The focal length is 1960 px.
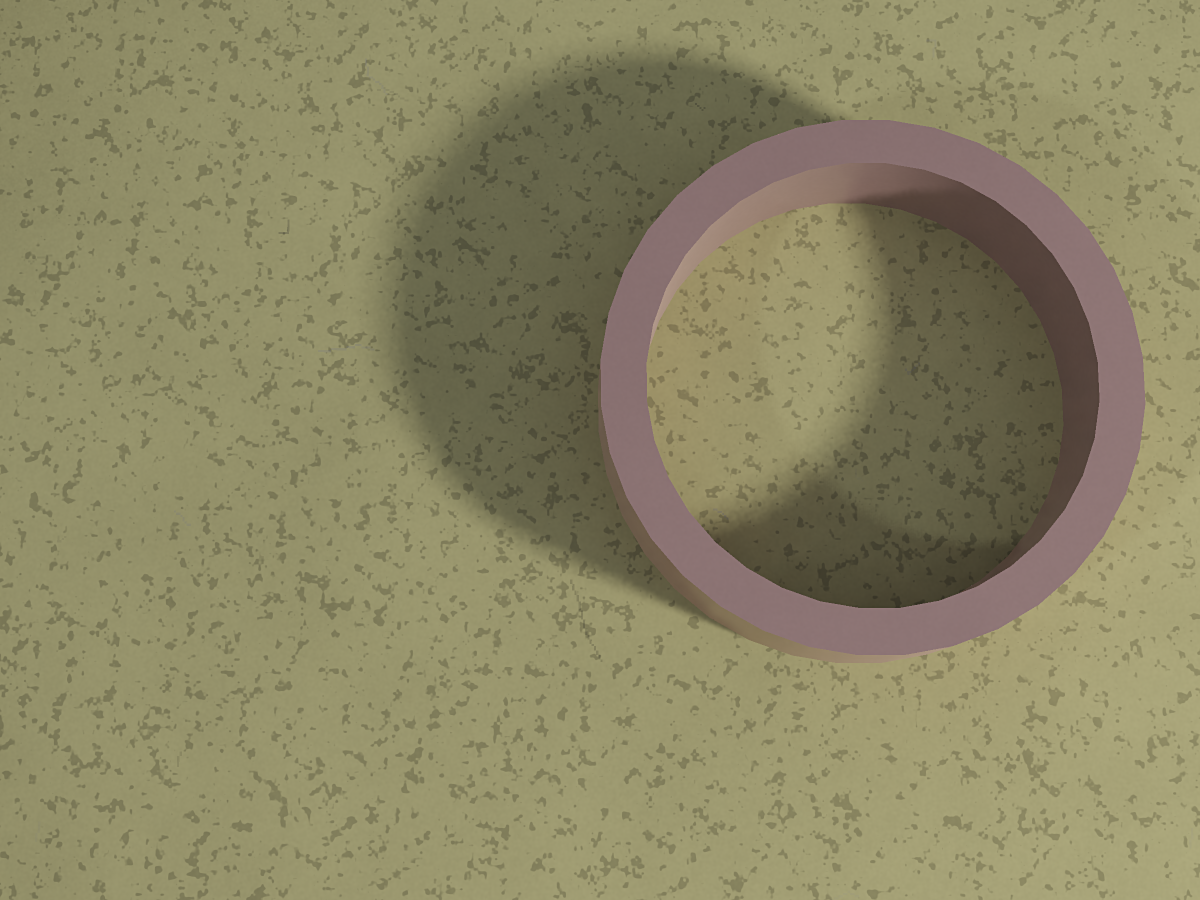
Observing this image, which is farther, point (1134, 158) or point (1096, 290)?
point (1134, 158)

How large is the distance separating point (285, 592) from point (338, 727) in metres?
0.03

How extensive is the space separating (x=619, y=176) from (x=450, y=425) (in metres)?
0.06

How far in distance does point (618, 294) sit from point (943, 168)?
0.06 metres

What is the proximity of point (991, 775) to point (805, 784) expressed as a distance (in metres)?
0.03

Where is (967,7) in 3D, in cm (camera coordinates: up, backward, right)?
(8.2, -36.4, 6.8)

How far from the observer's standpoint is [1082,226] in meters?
0.33

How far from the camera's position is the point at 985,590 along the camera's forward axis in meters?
0.32

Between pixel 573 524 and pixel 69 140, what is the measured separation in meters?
0.12

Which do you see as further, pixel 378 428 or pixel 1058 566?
pixel 378 428

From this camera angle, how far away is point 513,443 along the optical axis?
13.74 inches

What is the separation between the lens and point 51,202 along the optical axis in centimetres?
35.5

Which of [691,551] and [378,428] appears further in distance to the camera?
[378,428]

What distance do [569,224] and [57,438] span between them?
0.325ft

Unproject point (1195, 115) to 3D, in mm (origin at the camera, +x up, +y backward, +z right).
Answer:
(62, -361, 110)

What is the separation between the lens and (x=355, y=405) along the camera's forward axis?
35.0 cm

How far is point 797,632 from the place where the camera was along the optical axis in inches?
12.62

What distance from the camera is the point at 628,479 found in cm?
32.4

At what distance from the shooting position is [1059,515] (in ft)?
1.07

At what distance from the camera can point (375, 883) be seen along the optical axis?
0.34 m

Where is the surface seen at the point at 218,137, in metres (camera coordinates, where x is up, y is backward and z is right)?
(0.057, -0.357, -0.070)
